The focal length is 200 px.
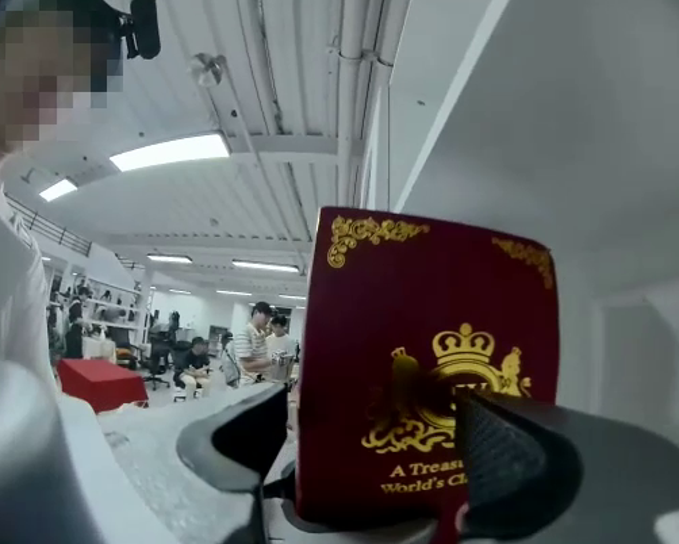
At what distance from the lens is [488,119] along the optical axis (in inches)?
2.90

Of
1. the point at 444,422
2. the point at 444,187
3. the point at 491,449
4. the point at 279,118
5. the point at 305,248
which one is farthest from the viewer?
the point at 305,248

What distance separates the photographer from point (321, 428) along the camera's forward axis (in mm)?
79

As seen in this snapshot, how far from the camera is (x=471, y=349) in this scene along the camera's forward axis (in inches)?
3.47

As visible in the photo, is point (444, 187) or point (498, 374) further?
point (444, 187)

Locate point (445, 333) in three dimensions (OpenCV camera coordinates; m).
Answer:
(0.053, 0.030, 0.090)

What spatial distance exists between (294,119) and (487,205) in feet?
5.61

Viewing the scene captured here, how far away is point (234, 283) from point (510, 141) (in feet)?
13.45

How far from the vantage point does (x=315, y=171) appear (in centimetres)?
188.5

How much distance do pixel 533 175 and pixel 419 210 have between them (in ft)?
0.29

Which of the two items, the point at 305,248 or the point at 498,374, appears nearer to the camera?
the point at 498,374

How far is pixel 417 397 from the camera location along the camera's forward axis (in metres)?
0.08

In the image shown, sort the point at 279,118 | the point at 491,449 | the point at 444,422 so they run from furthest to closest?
the point at 279,118, the point at 444,422, the point at 491,449

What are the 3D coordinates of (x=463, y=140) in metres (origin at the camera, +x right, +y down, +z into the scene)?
(0.065, -0.074, 0.090)

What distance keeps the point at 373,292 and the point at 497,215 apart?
0.14 metres

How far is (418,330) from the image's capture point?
91mm

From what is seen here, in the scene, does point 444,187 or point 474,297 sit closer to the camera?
point 474,297

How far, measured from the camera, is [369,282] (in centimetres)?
9.7

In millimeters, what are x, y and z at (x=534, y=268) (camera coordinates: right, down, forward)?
(127, -5, 99)

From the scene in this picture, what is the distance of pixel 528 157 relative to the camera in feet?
0.27

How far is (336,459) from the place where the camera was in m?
0.07

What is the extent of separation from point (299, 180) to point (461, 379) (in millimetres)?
2234

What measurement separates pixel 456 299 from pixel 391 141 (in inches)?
9.86
